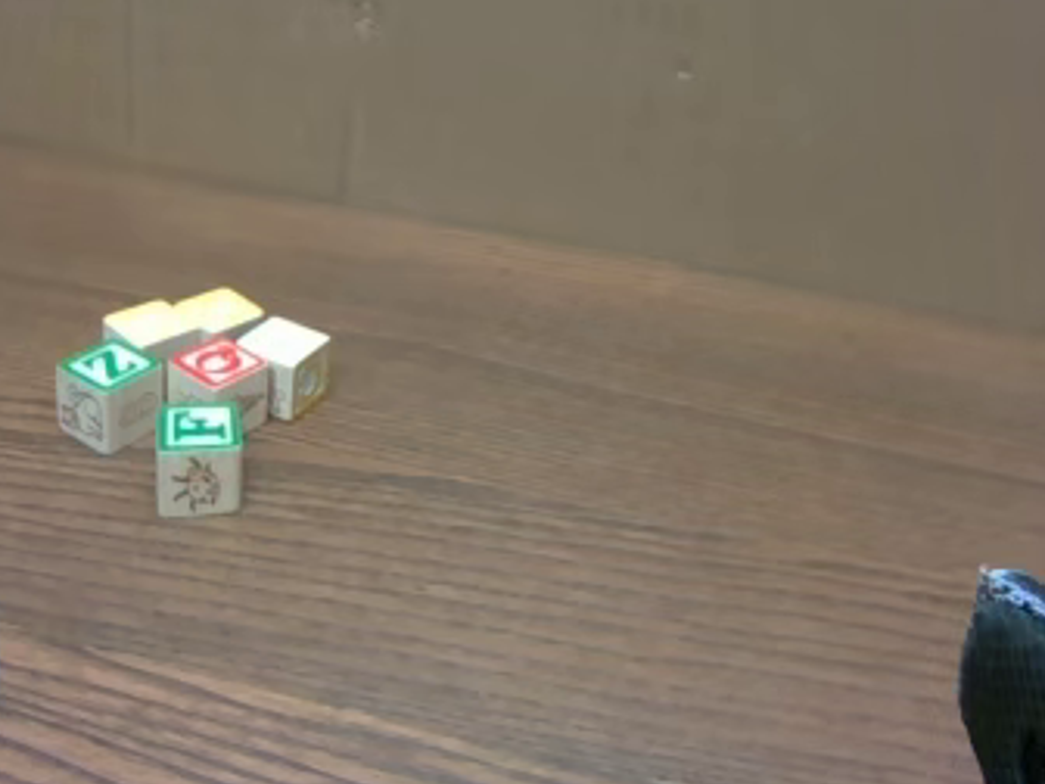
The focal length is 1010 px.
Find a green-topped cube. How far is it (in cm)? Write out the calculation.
Location: (200, 449)
Endpoints: (200, 406), (200, 514)
Span in pixels = 514 - 406 = 108 px
Real span ~ 4.0 cm
Depth = focal length * real span / span in pixels = 1010 * 4.0 / 108 = 37.4 cm
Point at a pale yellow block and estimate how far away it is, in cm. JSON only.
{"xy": [219, 309], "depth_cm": 46.2}
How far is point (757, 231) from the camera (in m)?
0.640
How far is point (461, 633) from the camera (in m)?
0.344
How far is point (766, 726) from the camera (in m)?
0.326
